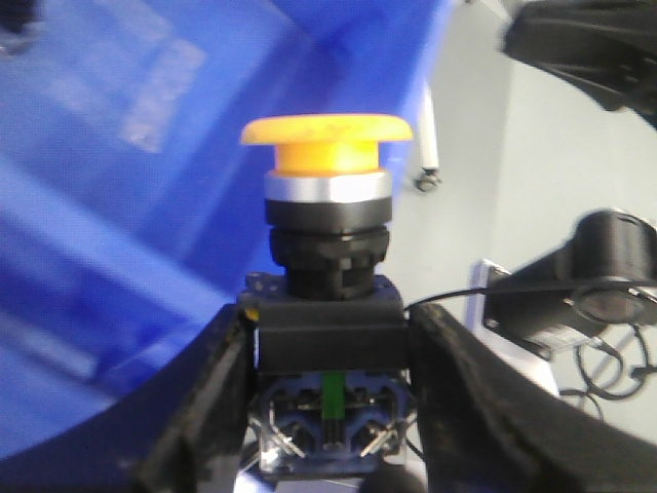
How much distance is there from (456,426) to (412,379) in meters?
0.026

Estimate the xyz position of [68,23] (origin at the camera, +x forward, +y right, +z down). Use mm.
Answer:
(396, -204, -156)

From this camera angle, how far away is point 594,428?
0.067 metres

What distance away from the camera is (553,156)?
2.146 m

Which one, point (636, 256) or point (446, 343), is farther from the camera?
point (636, 256)

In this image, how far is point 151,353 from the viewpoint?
29.5 centimetres

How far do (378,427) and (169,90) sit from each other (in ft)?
1.264

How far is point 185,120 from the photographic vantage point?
0.427m

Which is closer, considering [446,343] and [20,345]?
[446,343]

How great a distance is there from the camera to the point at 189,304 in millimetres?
189

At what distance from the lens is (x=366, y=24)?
53.3 cm

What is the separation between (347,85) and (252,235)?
0.193 meters

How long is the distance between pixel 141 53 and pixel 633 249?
450mm

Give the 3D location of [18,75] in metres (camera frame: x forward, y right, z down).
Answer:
(0.356, -0.218, -0.104)

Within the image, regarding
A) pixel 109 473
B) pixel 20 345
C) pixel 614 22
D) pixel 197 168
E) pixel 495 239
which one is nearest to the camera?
pixel 109 473

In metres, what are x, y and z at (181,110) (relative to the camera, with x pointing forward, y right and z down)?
(0.429, -0.126, -0.096)

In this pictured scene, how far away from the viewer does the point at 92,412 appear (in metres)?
0.287

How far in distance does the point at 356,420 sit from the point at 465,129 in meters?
1.981

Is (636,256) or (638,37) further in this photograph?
(636,256)

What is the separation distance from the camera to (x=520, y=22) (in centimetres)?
23.3

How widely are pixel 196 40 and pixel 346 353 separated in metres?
0.433

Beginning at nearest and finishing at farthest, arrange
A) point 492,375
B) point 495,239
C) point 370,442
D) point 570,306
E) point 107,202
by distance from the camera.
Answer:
1. point 492,375
2. point 370,442
3. point 107,202
4. point 570,306
5. point 495,239

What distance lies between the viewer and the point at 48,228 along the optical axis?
0.172 metres
